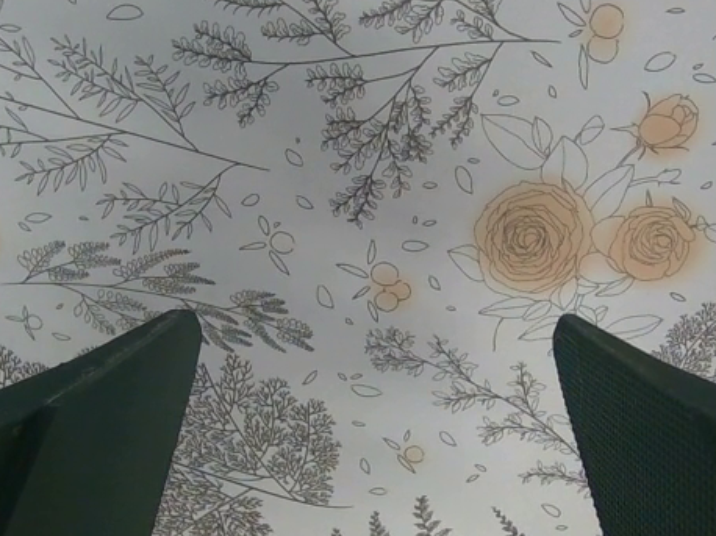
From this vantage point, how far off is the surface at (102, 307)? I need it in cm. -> The distance between the lens and the surface at (102, 307) is 22.2 centimeters.
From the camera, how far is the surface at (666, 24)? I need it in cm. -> The camera depth at the surface at (666, 24) is 18.3 centimeters.
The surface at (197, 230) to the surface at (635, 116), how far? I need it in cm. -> In the real scene, the surface at (197, 230) and the surface at (635, 116) are separated by 14.9 centimeters, point to point.
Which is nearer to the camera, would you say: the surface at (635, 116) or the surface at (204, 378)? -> Of the surface at (635, 116) and the surface at (204, 378), the shallower in depth is the surface at (635, 116).
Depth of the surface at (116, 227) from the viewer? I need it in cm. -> The camera depth at the surface at (116, 227) is 21.3 centimeters.
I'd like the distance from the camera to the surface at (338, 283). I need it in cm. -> The camera's distance to the surface at (338, 283) comes out to 21.4 centimeters.
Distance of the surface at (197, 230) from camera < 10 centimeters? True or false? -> False.
